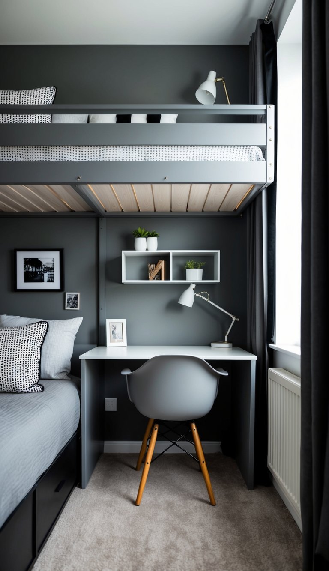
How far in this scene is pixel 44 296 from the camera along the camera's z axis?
2.66 m

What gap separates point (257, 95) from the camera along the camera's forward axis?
2166mm

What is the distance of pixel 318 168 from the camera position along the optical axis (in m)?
1.12

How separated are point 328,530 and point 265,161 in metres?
1.61

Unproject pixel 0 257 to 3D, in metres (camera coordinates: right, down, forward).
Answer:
(-1.22, -0.21, 2.66)

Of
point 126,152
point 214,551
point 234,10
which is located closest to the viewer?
point 214,551

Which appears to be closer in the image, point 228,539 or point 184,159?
point 228,539

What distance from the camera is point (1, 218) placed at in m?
2.66

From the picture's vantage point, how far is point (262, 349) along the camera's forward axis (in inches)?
85.5

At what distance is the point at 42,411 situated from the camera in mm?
1632

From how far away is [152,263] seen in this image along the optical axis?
2635 mm

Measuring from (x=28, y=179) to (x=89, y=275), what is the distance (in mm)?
919

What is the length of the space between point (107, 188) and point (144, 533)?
1.76 meters

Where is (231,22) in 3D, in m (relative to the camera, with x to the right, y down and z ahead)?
(0.45, -1.75, 2.39)

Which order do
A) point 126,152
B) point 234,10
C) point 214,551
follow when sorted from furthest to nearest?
point 234,10, point 126,152, point 214,551

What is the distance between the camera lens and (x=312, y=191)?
1133mm

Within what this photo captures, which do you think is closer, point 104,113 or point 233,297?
point 104,113

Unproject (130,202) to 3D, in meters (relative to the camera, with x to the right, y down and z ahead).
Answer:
(-0.23, -0.55, 2.37)

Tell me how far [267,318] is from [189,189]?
0.90 metres

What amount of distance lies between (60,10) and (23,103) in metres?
0.72

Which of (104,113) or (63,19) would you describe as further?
(63,19)

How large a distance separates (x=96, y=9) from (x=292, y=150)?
1.52 metres

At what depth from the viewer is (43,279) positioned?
2.64 metres
